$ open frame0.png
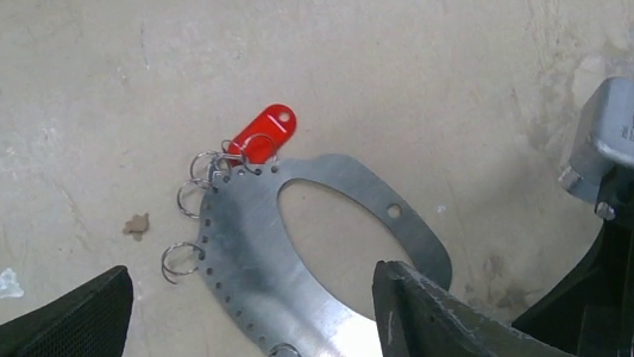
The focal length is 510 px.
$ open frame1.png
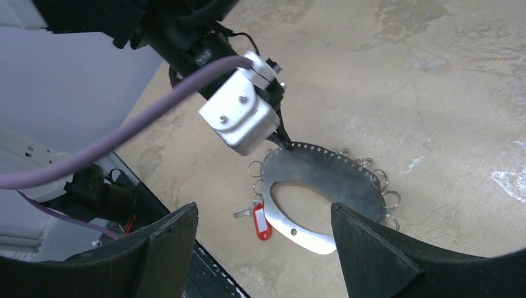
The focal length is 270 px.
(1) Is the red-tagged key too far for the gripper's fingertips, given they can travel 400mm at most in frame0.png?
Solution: no
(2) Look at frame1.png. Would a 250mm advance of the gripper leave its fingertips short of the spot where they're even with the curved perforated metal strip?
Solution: no
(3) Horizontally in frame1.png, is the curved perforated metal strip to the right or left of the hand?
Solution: right
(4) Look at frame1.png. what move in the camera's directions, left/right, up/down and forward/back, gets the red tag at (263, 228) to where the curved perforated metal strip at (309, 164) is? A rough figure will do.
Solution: right: 59mm, up: 84mm, back: 7mm
